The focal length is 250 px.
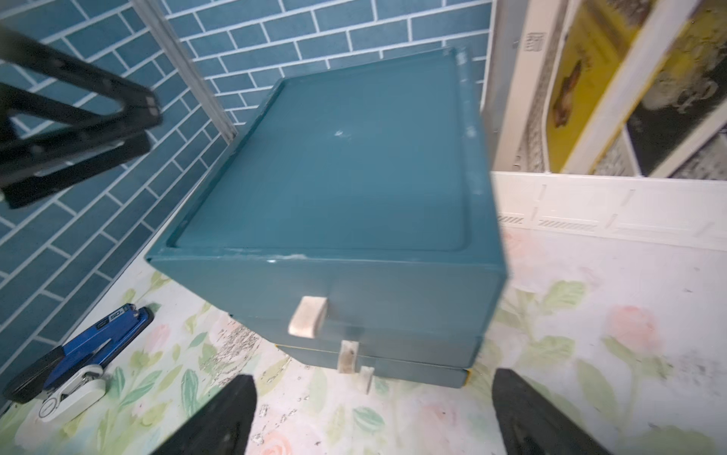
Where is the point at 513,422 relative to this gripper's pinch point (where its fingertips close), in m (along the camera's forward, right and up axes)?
(-0.014, 0.046, -0.005)

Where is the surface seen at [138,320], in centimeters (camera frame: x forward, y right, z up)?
(40.4, -36.1, -12.7)

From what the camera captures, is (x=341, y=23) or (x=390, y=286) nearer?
(x=390, y=286)

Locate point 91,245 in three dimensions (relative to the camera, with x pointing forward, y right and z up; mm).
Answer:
(515, -554, -21)

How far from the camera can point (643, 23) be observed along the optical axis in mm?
238

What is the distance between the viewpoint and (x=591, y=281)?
0.985 feet

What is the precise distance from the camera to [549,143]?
401mm

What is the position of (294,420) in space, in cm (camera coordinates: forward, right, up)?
(28.3, -7.9, -19.3)

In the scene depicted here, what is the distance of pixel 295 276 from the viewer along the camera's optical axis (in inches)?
5.20

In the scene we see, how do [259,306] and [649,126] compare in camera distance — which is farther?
[649,126]

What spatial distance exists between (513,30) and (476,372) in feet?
1.049

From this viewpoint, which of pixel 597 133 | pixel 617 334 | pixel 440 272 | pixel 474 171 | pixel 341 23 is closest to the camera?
pixel 440 272

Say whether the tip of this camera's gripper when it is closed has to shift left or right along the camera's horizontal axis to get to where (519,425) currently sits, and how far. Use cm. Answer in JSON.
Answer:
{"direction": "right", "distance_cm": 4.7}

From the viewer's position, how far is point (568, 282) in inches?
12.00

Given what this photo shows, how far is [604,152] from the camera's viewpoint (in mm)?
328

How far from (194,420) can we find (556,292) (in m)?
0.358

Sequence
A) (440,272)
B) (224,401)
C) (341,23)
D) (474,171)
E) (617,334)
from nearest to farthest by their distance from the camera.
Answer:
(224,401), (440,272), (474,171), (617,334), (341,23)

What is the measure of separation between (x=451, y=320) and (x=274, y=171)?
0.461 feet

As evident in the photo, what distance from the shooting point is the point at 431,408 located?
0.861 ft

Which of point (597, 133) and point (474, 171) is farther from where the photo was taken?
point (597, 133)

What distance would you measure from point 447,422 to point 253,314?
8.39 inches

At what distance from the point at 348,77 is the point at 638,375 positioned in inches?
14.95

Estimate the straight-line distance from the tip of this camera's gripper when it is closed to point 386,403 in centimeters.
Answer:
21.5

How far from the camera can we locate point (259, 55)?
2.045ft

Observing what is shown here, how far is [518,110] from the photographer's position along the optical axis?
0.846 feet

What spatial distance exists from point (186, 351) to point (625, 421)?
50.9 cm

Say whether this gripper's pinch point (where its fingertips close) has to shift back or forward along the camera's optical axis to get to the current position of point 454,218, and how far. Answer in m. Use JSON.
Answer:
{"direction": "forward", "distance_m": 0.020}
